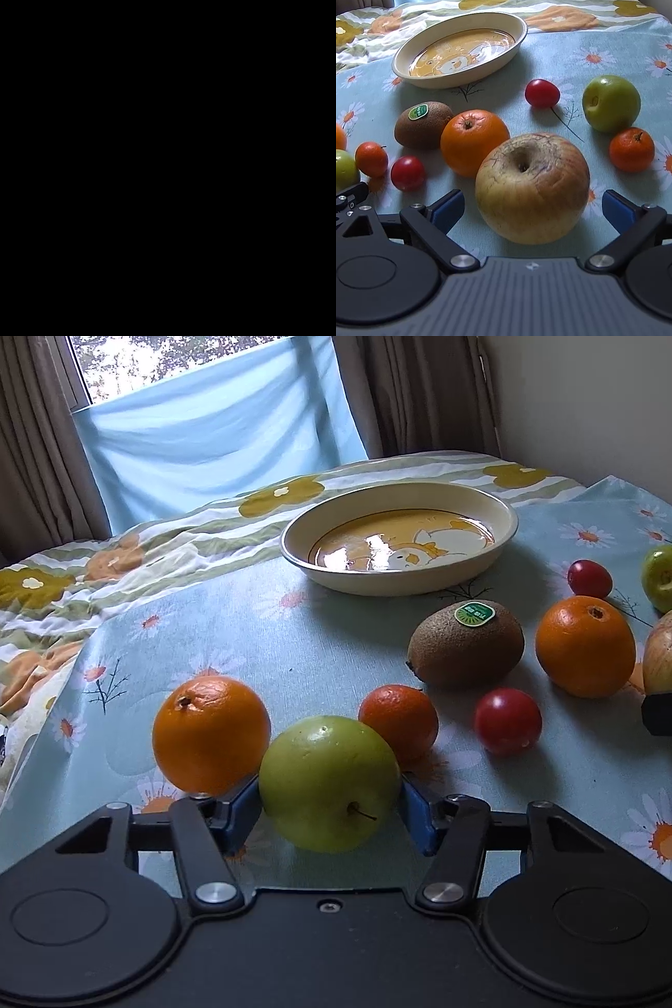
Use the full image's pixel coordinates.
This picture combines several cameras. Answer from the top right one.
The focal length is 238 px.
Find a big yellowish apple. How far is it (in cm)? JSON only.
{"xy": [532, 187], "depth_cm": 12.1}
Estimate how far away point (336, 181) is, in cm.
16.0
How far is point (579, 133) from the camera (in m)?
0.22
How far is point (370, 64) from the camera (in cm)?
37.3
